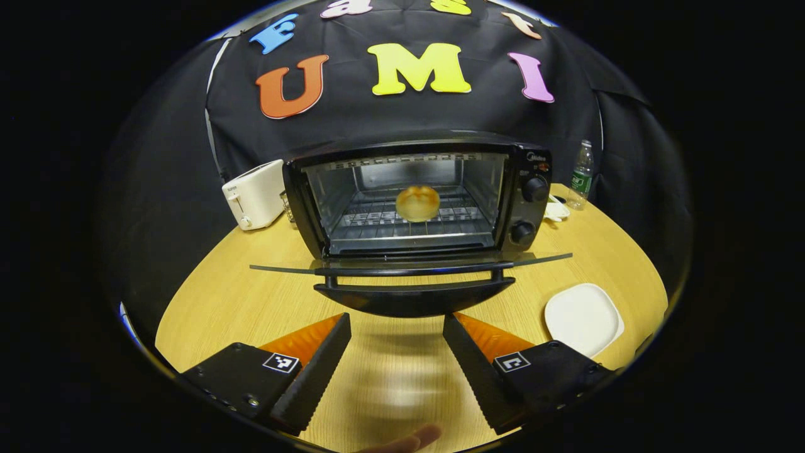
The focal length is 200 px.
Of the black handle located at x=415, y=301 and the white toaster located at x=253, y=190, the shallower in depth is the black handle.
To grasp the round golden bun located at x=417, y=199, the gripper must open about 2.5 in.
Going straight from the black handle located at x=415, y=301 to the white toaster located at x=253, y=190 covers 17.8 in.
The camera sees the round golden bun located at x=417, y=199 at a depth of 11.1 in.
